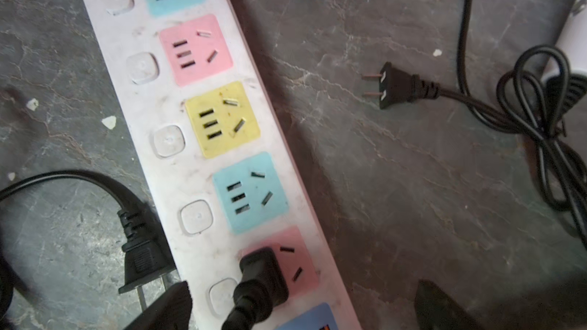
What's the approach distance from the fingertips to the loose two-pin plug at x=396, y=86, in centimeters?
10.8cm
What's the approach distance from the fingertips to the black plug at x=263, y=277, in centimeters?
1.7cm
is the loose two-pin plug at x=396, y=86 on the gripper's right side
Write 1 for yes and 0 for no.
1
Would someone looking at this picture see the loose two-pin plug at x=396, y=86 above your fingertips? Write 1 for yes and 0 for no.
1
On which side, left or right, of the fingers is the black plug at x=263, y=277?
left
